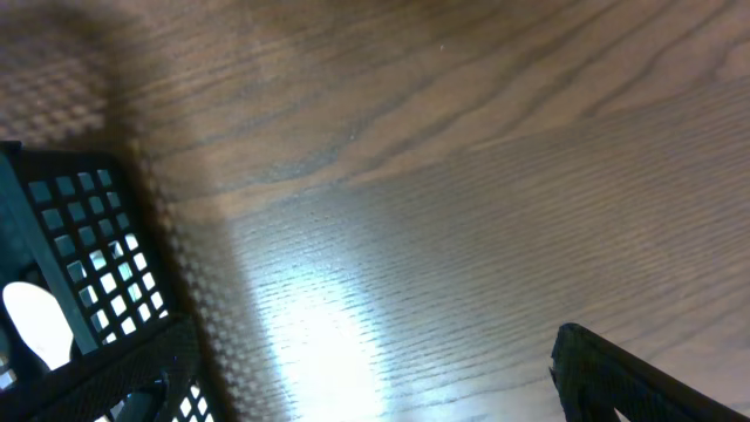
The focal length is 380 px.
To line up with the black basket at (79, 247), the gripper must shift left.
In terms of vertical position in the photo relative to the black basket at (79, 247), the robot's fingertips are further down.
